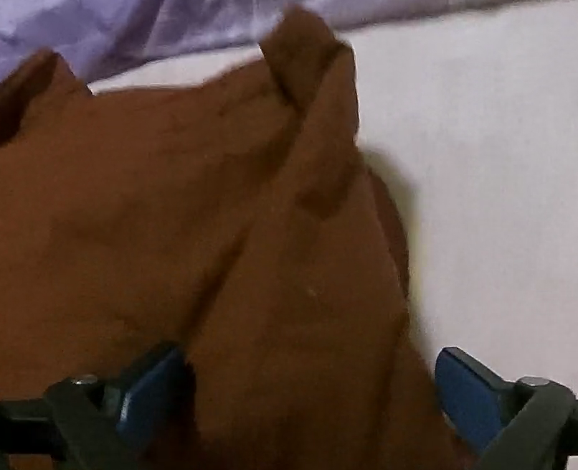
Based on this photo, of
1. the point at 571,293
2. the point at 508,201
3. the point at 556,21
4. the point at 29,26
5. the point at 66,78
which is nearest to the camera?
the point at 571,293

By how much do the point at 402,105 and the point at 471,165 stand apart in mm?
69

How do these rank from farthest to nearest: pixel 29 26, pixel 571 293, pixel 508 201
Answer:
pixel 29 26
pixel 508 201
pixel 571 293

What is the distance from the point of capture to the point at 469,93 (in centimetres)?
28.6

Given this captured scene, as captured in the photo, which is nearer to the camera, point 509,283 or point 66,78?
point 509,283

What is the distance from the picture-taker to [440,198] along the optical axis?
23.2 cm

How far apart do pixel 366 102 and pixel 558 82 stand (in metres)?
0.116

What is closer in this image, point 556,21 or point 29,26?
point 556,21

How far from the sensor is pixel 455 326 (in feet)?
0.597

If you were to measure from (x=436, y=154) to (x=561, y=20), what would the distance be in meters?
0.183

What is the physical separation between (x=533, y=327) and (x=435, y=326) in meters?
0.036

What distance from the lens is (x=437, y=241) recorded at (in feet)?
0.702

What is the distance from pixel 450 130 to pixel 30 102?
29.6cm

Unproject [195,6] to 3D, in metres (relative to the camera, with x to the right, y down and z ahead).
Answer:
(-0.079, -0.189, 0.412)

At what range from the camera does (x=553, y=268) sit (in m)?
0.187

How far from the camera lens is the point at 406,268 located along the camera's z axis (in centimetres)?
20.5

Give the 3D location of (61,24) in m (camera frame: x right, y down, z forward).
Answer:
(-0.218, -0.199, 0.448)

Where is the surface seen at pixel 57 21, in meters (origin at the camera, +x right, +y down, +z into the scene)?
(-0.224, -0.202, 0.449)

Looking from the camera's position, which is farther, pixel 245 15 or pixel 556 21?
pixel 245 15

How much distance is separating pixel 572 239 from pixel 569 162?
51 millimetres

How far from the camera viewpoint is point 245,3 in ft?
1.323

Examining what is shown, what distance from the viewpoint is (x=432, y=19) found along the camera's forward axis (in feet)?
1.202

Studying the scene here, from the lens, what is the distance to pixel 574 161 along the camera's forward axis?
0.226 metres
